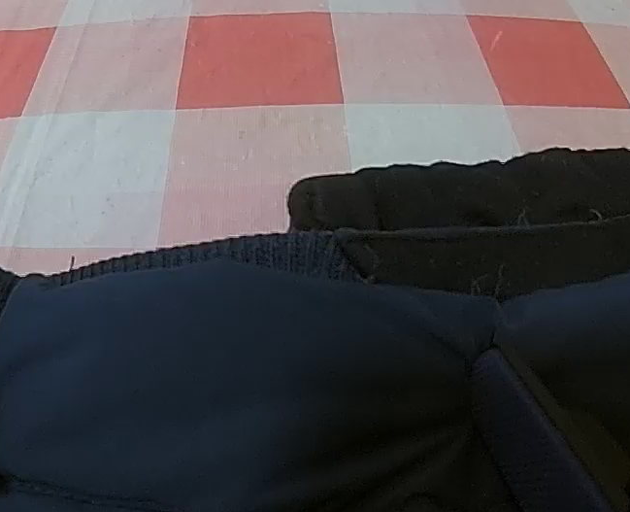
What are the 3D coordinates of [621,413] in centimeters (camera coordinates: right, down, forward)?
(6.0, 3.1, 10.3)

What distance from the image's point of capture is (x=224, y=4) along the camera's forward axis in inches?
9.00

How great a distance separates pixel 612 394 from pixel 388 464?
0.149 feet

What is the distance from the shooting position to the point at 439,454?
0.103m

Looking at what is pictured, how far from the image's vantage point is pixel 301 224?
13.1cm

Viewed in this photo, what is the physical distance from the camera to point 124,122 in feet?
0.624

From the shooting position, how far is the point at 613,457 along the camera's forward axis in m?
0.081

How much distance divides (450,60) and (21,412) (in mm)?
186

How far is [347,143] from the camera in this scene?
0.616 ft

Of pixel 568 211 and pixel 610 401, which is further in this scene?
pixel 568 211

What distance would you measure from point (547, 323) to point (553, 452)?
0.033 metres

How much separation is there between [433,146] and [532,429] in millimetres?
115

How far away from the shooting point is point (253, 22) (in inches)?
8.73

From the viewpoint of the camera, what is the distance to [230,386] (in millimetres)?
97

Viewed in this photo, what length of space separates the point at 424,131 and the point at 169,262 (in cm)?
10.8

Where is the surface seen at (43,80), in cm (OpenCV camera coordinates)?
(-10.1, -6.5, 20.1)

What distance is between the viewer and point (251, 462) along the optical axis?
3.59 inches

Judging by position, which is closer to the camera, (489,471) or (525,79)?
(489,471)

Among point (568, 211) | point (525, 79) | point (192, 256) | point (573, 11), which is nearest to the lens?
point (192, 256)

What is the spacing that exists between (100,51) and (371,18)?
0.108 meters

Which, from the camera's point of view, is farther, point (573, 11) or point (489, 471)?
point (573, 11)

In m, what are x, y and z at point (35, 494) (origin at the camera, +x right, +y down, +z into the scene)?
(-0.046, 0.042, 0.090)

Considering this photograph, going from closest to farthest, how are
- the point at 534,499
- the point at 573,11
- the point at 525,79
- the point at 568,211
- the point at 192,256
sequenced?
1. the point at 534,499
2. the point at 192,256
3. the point at 568,211
4. the point at 525,79
5. the point at 573,11
